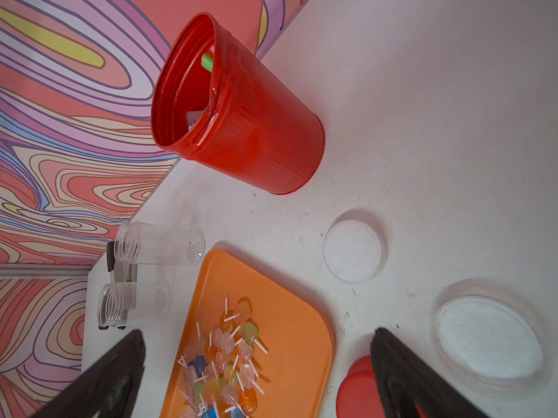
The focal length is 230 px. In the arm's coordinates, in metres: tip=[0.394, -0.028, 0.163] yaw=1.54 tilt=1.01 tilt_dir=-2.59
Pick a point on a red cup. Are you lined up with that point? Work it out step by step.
Red cup: pixel (256, 135)
Where the gripper would land, going straight down: (376, 316)
Gap right in the picture ≈ -0.050 m
Gap up in the picture ≈ 0.140 m
Picture right, in the arm's axes = (cos(yaw), sin(yaw)) = (cos(1.54), sin(1.54)) = (0.031, 1.000)
Picture up, in the arm's axes = (-sin(yaw), cos(yaw)) = (-1.000, 0.031)
Move = gap right × picture right + gap up × picture up = -0.050 × (0.031, 1.000) + 0.140 × (-1.000, 0.031) = (-0.142, -0.046) m
Goal = tip + move = (0.394, -0.028) + (-0.142, -0.046) = (0.252, -0.074) m
Length of the move = √((-0.142)² + (-0.046)²) = 0.149 m
Lined up (within 0.02 m)? 0.149 ≥ 0.02, so no
